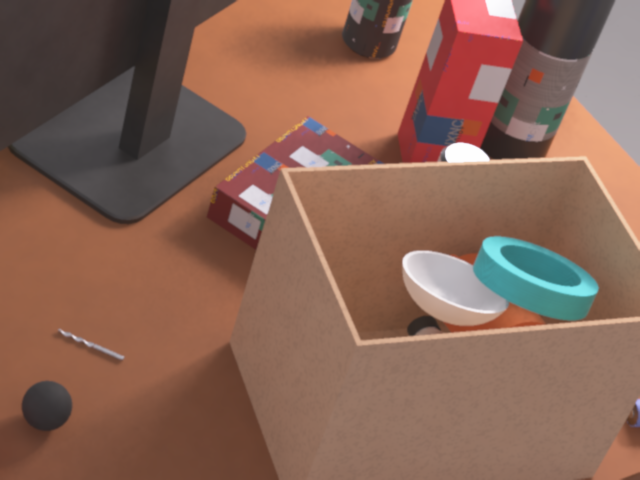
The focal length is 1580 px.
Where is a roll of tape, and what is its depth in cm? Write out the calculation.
Position in the image: (530, 288)
Endpoints: (478, 254), (591, 302)
Size in the image = sqrt((591 - 478)^2 + (302 - 254)^2) = 123 px
Actual size ≈ 10.5 cm
Depth = focal length * actual size / size in the image = 1580 * 10.5 / 123 = 134.9 cm
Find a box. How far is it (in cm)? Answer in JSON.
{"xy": [460, 78], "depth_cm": 162.4}
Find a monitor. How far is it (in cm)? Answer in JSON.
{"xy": [100, 128], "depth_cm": 163.4}
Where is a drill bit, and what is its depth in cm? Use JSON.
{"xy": [93, 346], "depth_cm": 142.7}
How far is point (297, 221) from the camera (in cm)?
130.0
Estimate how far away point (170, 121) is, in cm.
162.8
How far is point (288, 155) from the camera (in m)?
1.622
